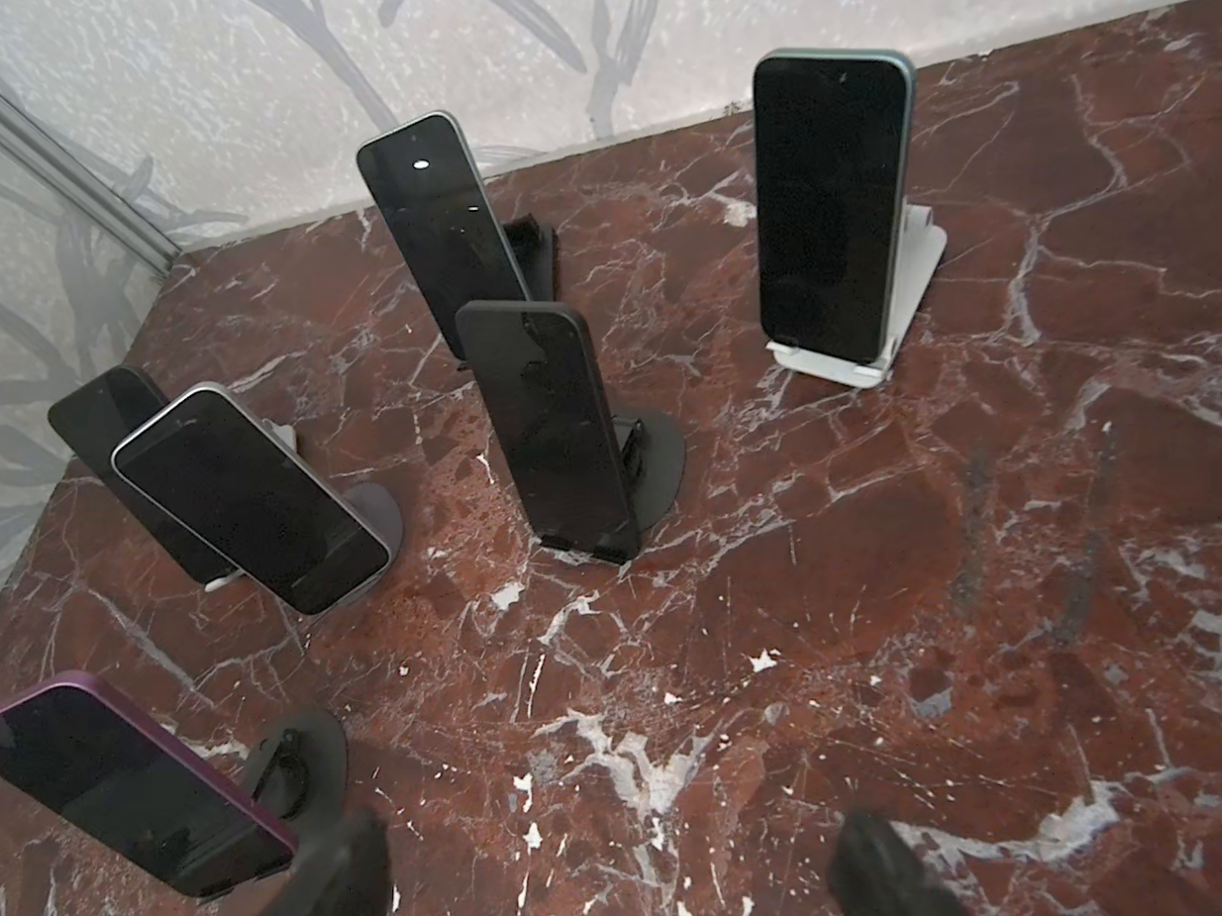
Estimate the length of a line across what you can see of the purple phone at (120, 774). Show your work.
Physical size ~ 14.6 cm
Edge pixels: (10, 701), (268, 873)
Size in the image = sqrt((268 - 10)**2 + (873 - 701)**2) = 310 px
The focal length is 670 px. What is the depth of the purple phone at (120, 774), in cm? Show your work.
Depth = focal length * physical size / size in the image = 670 * 14.6 / 310 = 31.6 cm
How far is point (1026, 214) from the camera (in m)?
0.388
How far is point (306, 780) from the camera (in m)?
0.402
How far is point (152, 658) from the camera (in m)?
0.504
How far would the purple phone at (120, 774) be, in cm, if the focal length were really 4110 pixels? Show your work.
Depth = focal length * physical size / size in the image = 4110 * 14.6 / 310 = 193.6 cm
